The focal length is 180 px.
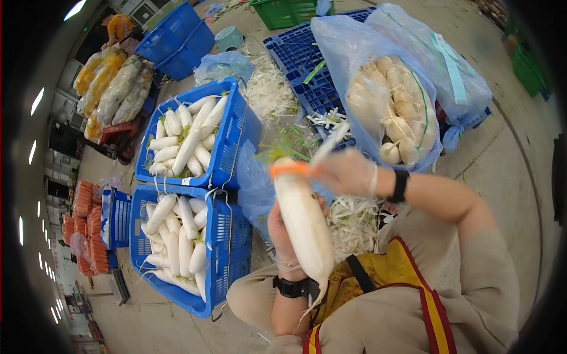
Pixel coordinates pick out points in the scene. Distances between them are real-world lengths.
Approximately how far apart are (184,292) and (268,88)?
46.18 inches

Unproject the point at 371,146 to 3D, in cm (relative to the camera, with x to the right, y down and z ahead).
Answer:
(26.7, -11.5, 55.5)

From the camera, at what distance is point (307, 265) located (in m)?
0.247

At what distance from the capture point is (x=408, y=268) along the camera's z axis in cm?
30.3

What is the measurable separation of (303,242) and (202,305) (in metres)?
0.584

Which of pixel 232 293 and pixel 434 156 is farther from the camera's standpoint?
pixel 434 156

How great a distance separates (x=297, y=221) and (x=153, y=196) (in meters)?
0.960

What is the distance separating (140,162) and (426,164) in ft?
4.363

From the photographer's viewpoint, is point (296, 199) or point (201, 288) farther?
point (201, 288)

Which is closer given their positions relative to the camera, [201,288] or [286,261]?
[286,261]

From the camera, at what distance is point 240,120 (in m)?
0.706

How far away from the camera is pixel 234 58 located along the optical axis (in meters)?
0.975

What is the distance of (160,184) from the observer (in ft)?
2.101

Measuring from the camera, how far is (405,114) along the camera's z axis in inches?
16.62

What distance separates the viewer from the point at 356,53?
47.2 centimetres

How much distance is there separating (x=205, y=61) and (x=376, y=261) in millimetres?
1433

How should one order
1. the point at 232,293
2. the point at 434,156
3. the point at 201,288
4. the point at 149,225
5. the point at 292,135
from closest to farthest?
1. the point at 232,293
2. the point at 434,156
3. the point at 201,288
4. the point at 149,225
5. the point at 292,135

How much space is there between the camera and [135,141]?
1.664 m

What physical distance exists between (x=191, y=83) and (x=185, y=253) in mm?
1751

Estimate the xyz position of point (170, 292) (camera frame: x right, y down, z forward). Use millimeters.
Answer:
(-515, 479, 535)

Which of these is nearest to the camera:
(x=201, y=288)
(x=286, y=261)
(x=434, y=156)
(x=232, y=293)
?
(x=286, y=261)

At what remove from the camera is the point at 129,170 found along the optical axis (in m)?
1.536

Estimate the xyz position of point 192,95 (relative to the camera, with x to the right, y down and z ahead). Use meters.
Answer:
(-0.507, -0.437, 0.761)
